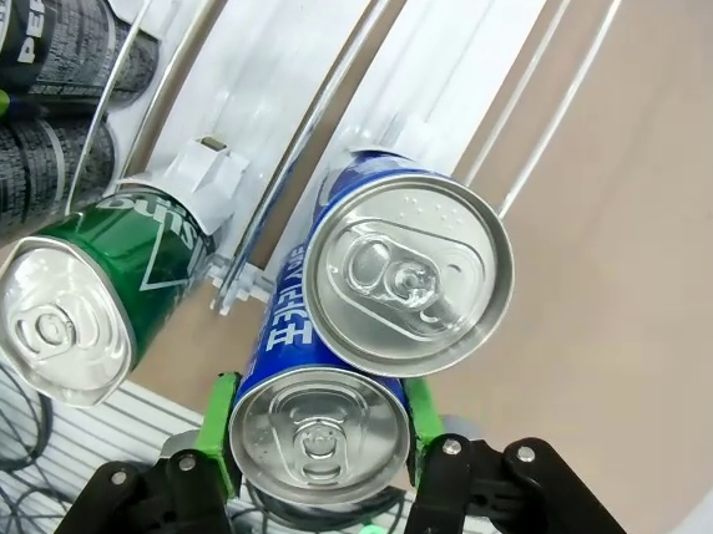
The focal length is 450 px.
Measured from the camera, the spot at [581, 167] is 24.0 cm away.
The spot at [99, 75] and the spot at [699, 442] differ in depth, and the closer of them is the spot at [99, 75].
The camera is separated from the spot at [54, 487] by 47.1 cm.
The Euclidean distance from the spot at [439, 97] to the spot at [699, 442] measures 41.2 cm.
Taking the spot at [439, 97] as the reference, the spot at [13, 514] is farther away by 24.6 cm.
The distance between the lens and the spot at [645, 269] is 26.5 cm.
